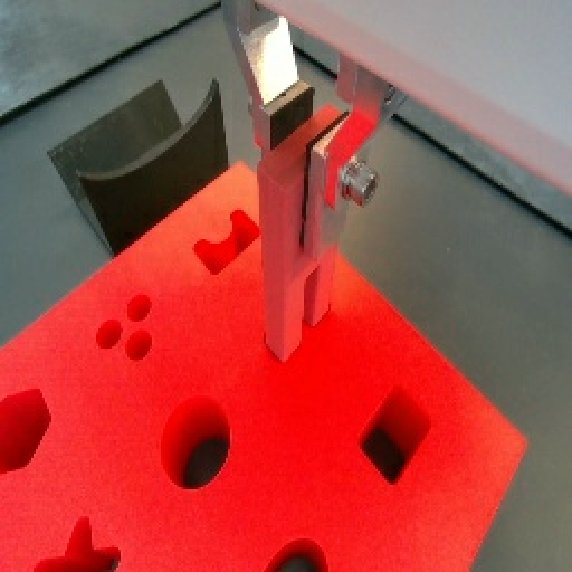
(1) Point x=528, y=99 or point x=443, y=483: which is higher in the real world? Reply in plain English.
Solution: Of point x=528, y=99 and point x=443, y=483, point x=528, y=99 is higher.
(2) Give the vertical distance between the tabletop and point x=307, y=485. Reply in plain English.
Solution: Measured up from the tabletop, point x=307, y=485 is at 5.0 cm.
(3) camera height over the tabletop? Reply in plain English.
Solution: The lens's height over the tabletop is 22.7 cm.
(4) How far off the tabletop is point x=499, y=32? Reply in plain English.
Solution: Relative to the tabletop, the height of point x=499, y=32 is 20.0 cm.
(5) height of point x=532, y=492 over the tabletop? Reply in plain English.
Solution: Point x=532, y=492 is 0.0 cm above the tabletop.
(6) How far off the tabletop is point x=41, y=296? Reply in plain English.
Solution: Point x=41, y=296 is 0.0 cm above the tabletop.
